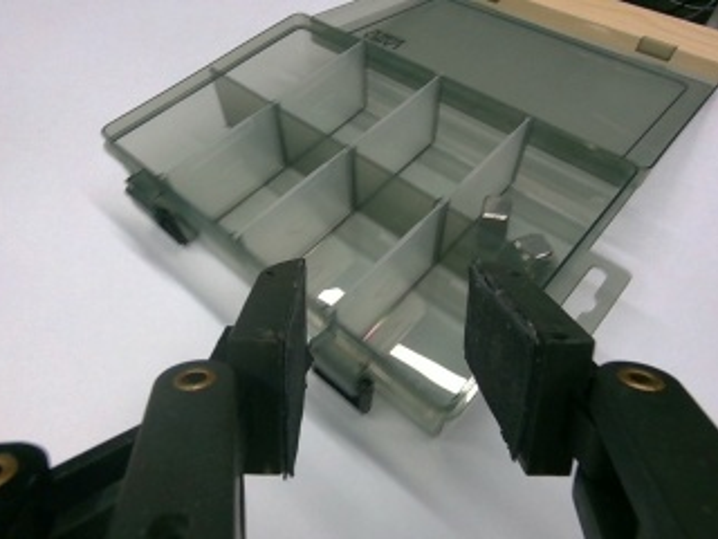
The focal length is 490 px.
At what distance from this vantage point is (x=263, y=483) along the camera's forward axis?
0.557 feet

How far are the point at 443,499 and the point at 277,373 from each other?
121 millimetres

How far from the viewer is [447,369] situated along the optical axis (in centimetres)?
19.1

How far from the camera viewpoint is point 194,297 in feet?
0.706

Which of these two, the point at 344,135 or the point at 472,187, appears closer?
the point at 472,187

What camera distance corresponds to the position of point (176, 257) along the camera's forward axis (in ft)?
0.748

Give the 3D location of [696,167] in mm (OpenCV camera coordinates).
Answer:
(169, -51, 247)

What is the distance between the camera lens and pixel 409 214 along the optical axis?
20.8 cm

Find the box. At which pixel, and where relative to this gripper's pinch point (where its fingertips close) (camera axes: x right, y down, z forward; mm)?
(241, 153), offset (-61, -60, 114)

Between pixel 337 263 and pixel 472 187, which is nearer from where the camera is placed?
pixel 472 187

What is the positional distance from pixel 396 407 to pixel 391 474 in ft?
0.076

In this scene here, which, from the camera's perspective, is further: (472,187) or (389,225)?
(389,225)

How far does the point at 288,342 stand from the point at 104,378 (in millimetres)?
156

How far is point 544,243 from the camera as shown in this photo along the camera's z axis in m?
0.197

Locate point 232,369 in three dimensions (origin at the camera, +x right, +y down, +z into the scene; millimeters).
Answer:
(-18, 14, 70)

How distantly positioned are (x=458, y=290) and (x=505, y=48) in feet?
0.603

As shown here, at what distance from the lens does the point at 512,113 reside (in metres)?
0.217

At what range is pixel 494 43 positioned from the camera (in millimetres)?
311
